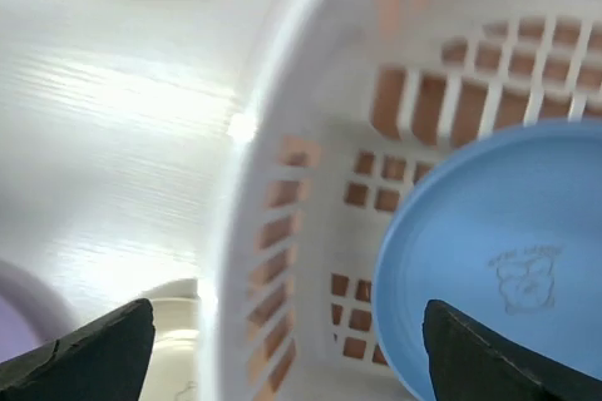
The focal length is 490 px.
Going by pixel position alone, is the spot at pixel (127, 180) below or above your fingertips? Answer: above
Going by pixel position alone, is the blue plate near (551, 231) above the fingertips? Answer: yes
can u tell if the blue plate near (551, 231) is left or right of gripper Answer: right
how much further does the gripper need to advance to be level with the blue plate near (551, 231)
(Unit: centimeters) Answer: 11.7 centimeters
